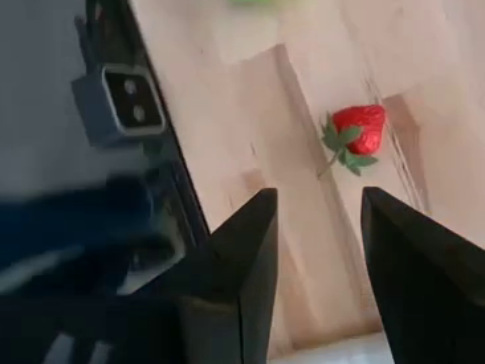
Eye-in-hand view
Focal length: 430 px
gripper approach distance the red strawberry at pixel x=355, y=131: 0.12 m
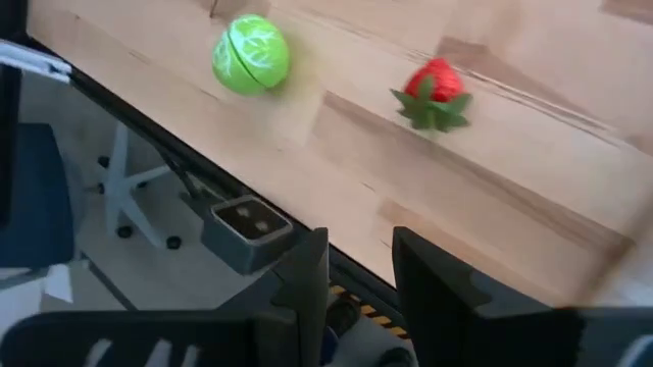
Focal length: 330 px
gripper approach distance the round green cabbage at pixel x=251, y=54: 0.12 m
